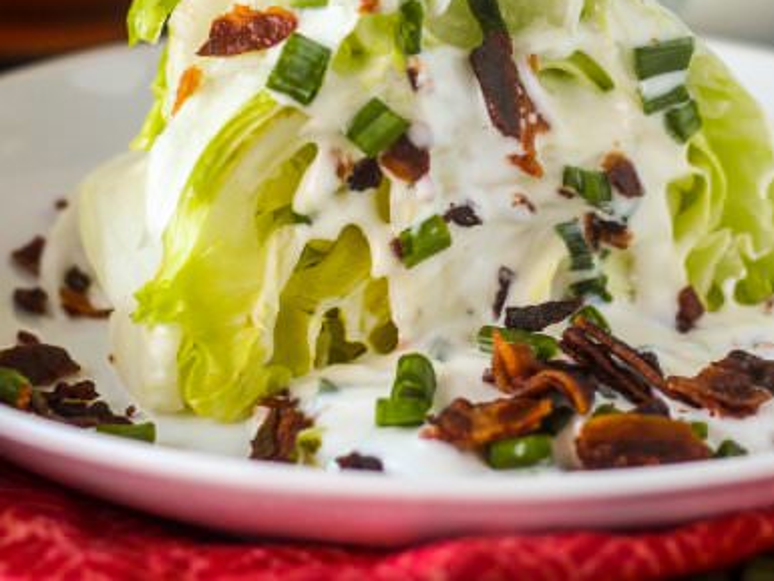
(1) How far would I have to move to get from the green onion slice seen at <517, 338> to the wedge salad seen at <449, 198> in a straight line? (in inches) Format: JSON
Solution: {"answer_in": 1.2}
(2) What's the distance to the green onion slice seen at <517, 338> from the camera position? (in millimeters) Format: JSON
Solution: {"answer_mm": 582}
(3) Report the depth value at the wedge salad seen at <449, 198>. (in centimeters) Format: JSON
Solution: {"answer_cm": 59.5}
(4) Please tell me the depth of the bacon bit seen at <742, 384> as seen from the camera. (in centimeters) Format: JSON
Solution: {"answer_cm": 57.9}
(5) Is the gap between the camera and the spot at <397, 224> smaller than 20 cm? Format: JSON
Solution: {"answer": false}
